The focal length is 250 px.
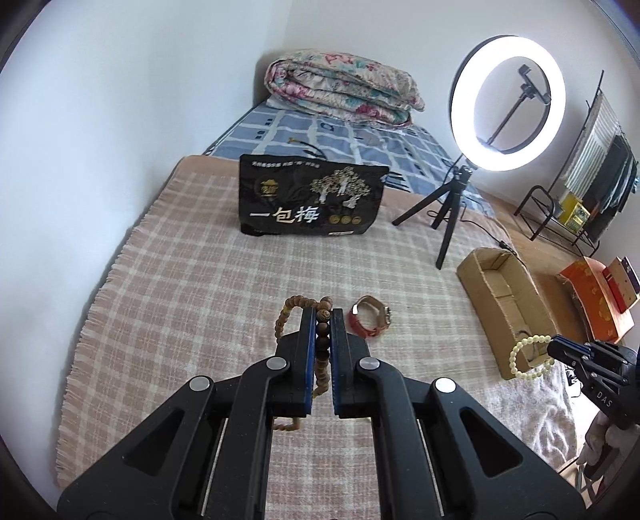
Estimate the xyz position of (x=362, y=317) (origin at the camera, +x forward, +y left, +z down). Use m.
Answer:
(0.344, -0.060, 0.093)

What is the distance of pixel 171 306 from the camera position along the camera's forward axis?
0.282 meters

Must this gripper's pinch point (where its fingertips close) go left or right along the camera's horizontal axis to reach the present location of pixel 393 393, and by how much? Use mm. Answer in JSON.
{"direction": "right", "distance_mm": 22}

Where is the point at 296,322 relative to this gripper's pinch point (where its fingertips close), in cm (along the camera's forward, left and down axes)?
(18.4, 3.2, 5.8)

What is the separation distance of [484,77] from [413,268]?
34.7cm

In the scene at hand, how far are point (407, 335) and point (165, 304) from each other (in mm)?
348

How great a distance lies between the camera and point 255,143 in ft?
2.275

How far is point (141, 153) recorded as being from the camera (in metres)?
0.329

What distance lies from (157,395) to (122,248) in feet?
0.880

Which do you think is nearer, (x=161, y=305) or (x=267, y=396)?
(x=267, y=396)

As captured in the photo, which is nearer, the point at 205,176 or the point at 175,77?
the point at 175,77

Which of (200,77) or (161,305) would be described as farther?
(200,77)

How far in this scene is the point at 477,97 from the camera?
237mm

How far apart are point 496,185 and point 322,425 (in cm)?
227.7

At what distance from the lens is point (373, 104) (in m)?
0.979

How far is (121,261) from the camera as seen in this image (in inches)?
11.74

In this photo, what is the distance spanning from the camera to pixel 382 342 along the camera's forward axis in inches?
12.62

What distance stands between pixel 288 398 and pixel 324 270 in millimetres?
321

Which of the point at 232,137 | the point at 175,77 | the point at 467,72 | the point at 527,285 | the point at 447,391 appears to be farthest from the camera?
the point at 232,137

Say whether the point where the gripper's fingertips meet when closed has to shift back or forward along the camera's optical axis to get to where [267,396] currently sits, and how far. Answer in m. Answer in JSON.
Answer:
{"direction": "back", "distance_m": 0.069}

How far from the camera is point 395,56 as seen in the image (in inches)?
43.57

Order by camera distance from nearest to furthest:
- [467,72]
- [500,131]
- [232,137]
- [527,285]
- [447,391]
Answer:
1. [447,391]
2. [467,72]
3. [500,131]
4. [527,285]
5. [232,137]

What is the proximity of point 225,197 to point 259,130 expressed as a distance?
45.3cm

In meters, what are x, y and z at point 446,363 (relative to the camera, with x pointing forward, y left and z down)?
(0.310, -0.189, 0.167)

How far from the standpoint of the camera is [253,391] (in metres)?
0.063

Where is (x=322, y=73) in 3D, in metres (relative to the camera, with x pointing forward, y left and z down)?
(0.859, -0.008, -0.770)

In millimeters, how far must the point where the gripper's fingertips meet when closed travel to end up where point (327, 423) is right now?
192
